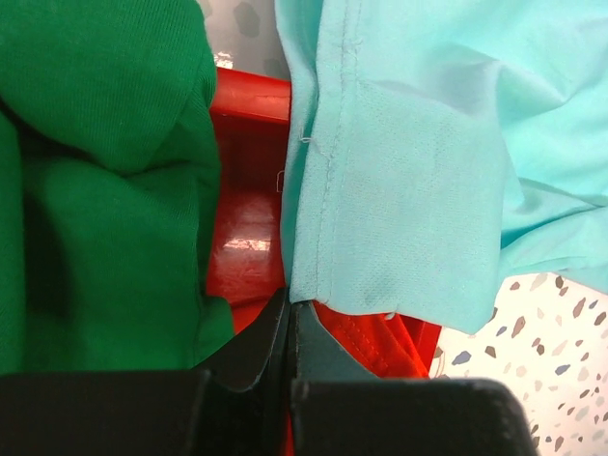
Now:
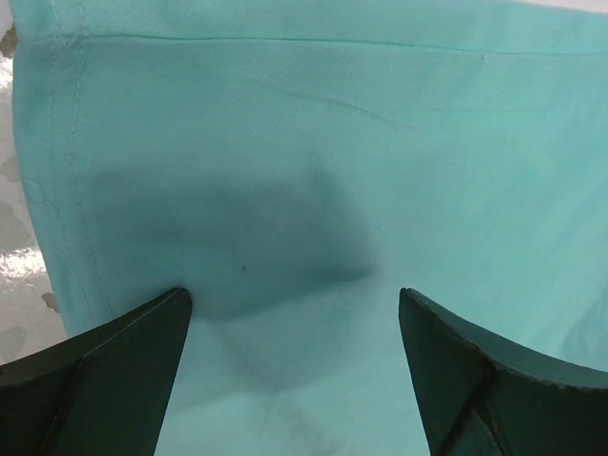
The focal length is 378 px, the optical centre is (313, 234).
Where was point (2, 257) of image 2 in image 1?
out of view
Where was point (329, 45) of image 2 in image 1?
out of view
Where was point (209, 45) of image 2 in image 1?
out of view
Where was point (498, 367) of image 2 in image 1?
on the gripper
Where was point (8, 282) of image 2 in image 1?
out of view
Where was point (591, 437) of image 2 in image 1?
on the gripper
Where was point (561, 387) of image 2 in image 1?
on the gripper
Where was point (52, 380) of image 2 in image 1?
on the gripper
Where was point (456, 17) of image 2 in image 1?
out of view
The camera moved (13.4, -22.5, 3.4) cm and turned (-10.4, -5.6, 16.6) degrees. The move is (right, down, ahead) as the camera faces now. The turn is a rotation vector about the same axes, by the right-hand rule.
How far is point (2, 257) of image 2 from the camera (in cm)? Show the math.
In image 1: out of view, so can't triangulate
Depth by eye ≈ 12.3 cm
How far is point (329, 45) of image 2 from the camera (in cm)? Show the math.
In image 1: out of view, so can't triangulate
Depth by eye ≈ 13.5 cm
